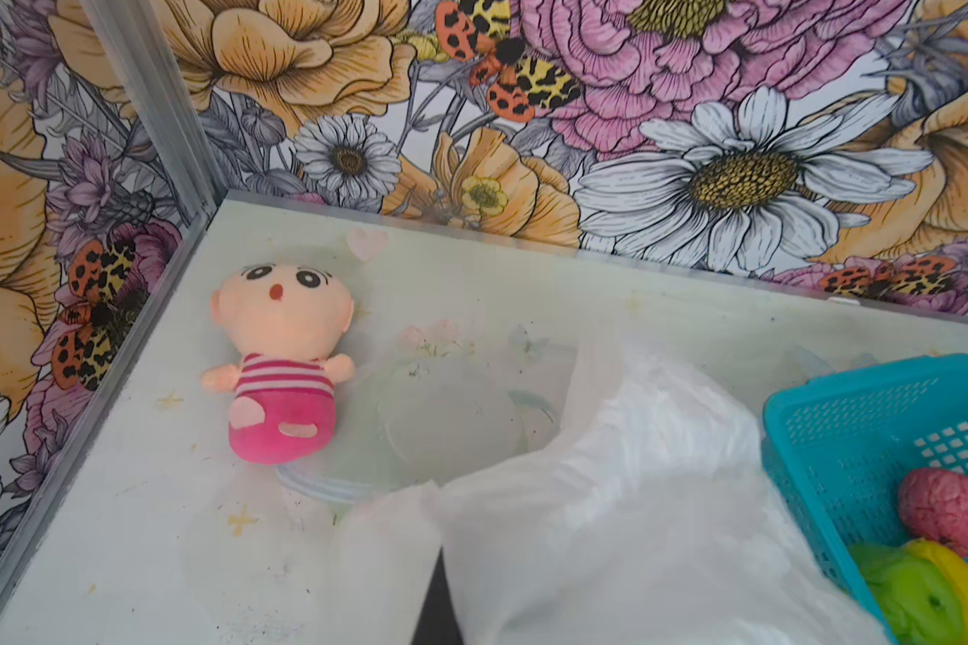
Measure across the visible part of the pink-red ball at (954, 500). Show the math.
Actual size ~ 6.2 cm
Edge pixels: (937, 541), (965, 475)
Size in the image = sqrt((965 - 937)**2 + (541 - 475)**2) = 72 px
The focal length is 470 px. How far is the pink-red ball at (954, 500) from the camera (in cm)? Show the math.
Depth = focal length * actual size / size in the image = 470 * 6.2 / 72 = 40.5 cm
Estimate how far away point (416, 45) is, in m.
0.453
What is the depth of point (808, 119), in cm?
46.3
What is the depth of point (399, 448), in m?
0.459
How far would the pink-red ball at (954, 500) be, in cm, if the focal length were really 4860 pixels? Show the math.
Depth = focal length * actual size / size in the image = 4860 * 6.2 / 72 = 418.5 cm
